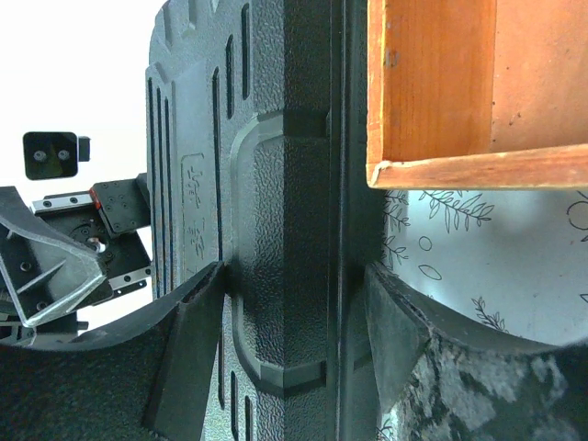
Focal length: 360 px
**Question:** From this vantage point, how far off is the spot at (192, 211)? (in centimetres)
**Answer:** 17.6 cm

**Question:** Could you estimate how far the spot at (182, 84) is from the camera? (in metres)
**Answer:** 0.174 m

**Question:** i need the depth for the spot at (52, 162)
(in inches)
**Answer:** 11.9 in

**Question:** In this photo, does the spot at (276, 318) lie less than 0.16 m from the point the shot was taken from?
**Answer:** Yes

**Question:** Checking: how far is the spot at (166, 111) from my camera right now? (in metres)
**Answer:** 0.194 m

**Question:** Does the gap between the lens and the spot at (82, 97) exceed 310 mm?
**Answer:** Yes

